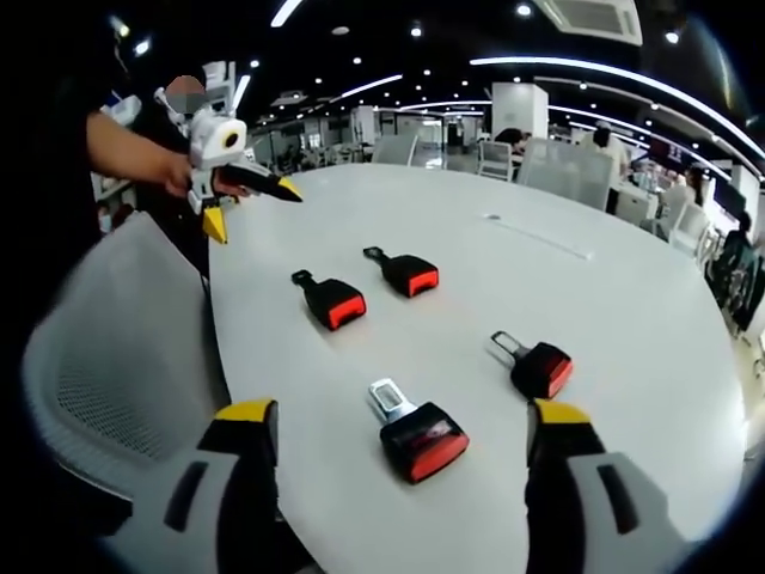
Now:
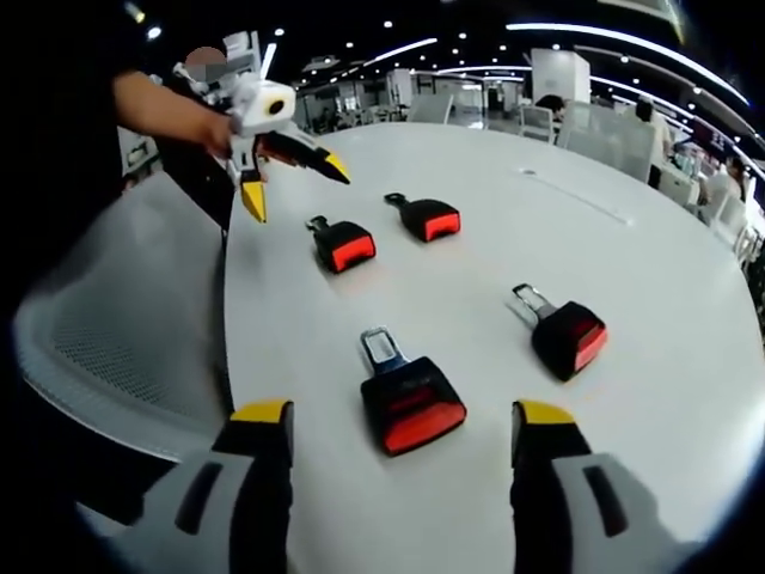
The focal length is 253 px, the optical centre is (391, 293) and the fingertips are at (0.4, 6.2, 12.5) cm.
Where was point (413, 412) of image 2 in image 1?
[428, 446]
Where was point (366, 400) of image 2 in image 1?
[384, 443]
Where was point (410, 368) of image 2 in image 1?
[418, 413]
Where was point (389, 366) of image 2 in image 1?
[398, 413]
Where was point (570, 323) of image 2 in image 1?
[542, 360]
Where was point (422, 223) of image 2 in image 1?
[406, 280]
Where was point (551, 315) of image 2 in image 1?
[526, 355]
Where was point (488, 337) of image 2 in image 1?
[474, 380]
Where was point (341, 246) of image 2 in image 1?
[335, 307]
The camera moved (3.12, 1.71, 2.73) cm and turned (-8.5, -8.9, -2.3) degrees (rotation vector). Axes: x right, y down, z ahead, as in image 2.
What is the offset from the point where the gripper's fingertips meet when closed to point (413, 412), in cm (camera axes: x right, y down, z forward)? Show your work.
Match in image 1: (428, 446)
Lens distortion: significant, but it mostly cancels in the depth
Without the rotation = (428, 446) rotated by (8.5, 8.9, 2.3) degrees = (460, 405)
Shift in x = 460 - 413 = 47 px
Pixels from centre = 460 - 391 = 69 px
Depth = (focal length * move right - pixels from centre * move ahead) / shift = (253 * 3.12 - 69 * 2.73) / 47 = (789.36 - 188.37) / 47 = 600.99 / 47 = 12.8 cm
Right of the camera ≈ 1.2 cm
Down from the camera ≈ 6.5 cm
From the fingertips = (right, down, depth) - fingertips = (1.2, 6.5, 12.8) - (0.4, 6.2, 12.5) = (0.8, 0.3, 0.3) cm
Is that point where the fingertips would close? yes
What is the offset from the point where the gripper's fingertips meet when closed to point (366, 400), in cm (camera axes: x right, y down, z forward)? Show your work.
Match in image 1: (384, 443)
Lens distortion: significant, but it mostly cancels in the depth
Without the rotation = (384, 443) rotated by (8.5, 8.9, 2.3) degrees = (418, 397)
Shift in x = 418 - 366 = 52 px
Pixels from centre = 418 - 391 = 27 px
Depth = (focal length * move right - pixels from centre * move ahead) / shift = (253 * 3.12 - 27 * 2.73) / 52 = (789.36 - 73.71) / 52 = 715.65 / 52 = 13.8 cm
Right of the camera ≈ -1.5 cm
Down from the camera ≈ 6.2 cm
From the fingertips = (right, down, depth) - fingertips = (-1.5, 6.2, 13.8) - (0.4, 6.2, 12.5) = (-1.9, 0.0, 1.3) cm
Is that point where the fingertips would close? maybe
